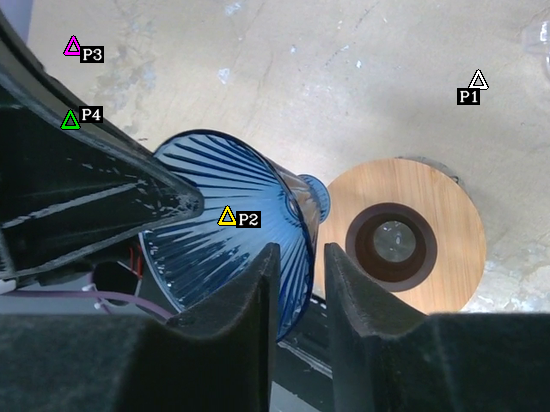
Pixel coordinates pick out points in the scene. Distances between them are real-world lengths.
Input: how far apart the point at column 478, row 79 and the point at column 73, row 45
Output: 50.2 centimeters.
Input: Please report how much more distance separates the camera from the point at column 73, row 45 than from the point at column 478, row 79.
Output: 21.6 centimeters.
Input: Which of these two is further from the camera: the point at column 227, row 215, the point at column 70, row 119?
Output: The point at column 227, row 215.
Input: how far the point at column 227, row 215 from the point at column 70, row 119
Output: 8.0 centimeters.
